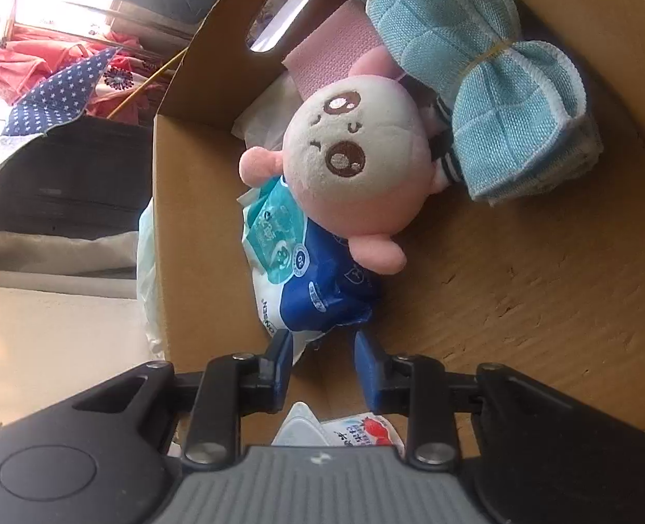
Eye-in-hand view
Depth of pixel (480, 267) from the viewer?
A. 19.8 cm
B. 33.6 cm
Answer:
A.
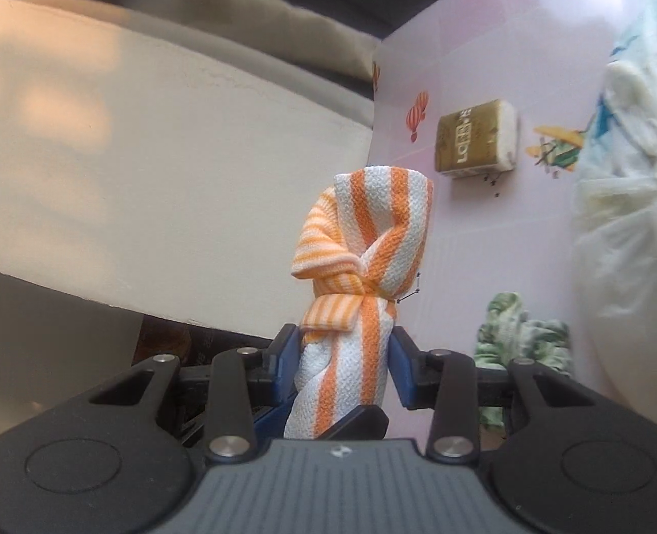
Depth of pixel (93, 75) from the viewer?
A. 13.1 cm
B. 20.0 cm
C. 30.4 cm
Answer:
C.
